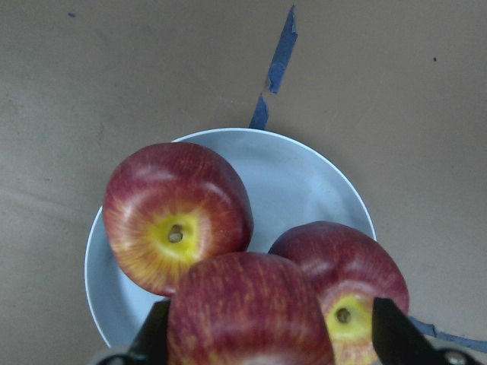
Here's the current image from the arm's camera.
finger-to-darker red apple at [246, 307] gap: 5.0 centimetres
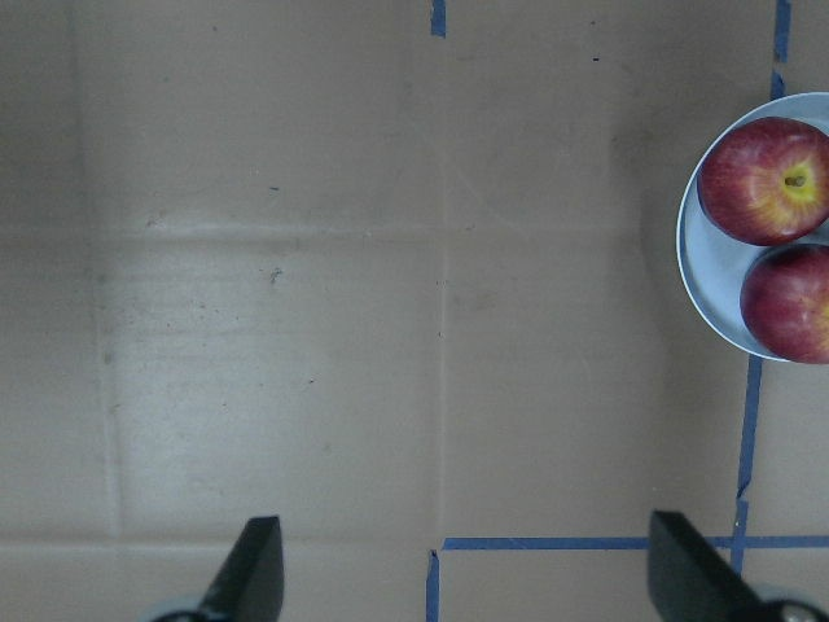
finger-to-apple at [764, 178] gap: 30.8 centimetres
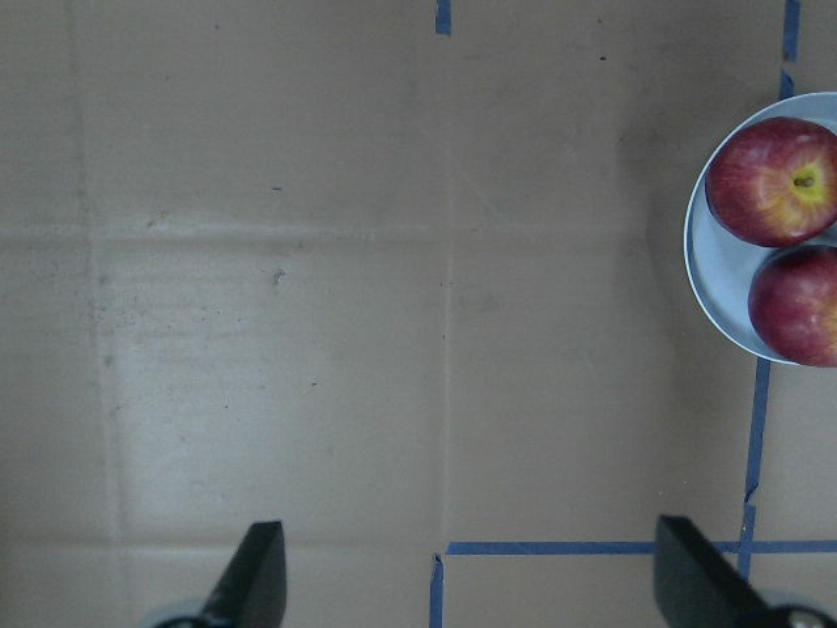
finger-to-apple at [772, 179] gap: 30.7 centimetres
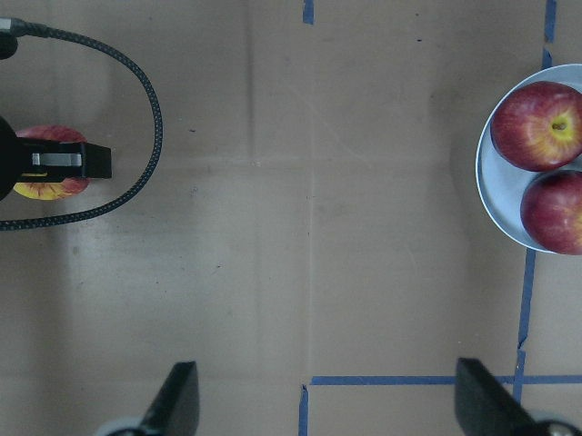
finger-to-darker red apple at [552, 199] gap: 32.4 centimetres
